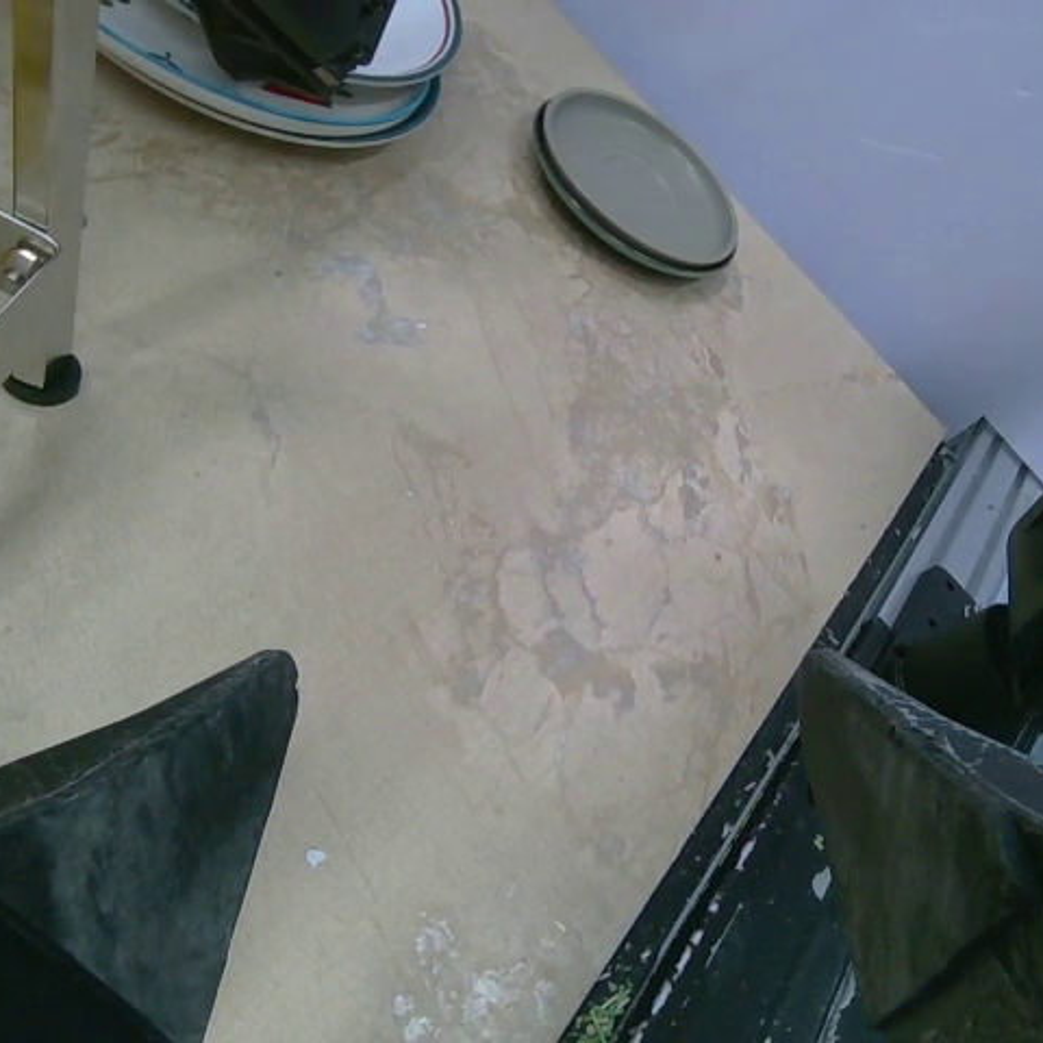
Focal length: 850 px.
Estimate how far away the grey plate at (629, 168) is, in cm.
51.4
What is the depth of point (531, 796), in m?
0.308
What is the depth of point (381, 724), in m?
0.292
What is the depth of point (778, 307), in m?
0.581
